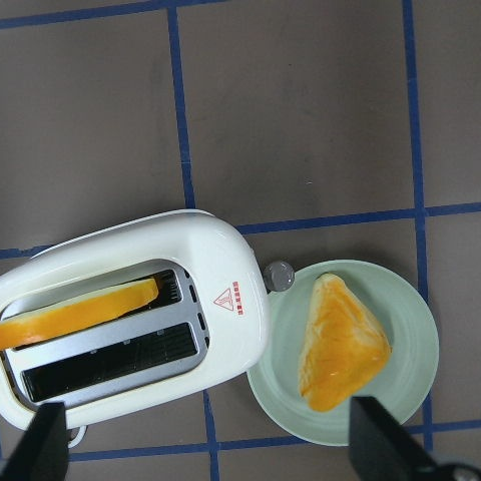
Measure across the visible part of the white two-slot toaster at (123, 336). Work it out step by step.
Physical size ≈ 13.7 cm
Edge pixels: (92, 233), (145, 407)
Size in the image = sqrt((145 - 92)^2 + (407 - 233)^2) = 182 px
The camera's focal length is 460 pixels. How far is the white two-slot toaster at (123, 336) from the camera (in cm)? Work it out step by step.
Depth = focal length * physical size / size in the image = 460 * 13.7 / 182 = 34.6 cm
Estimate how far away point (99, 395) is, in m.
0.349
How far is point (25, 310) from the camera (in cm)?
34.4
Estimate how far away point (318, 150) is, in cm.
48.7
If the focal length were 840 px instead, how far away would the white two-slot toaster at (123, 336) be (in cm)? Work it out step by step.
Depth = focal length * physical size / size in the image = 840 * 13.7 / 182 = 63.2 cm
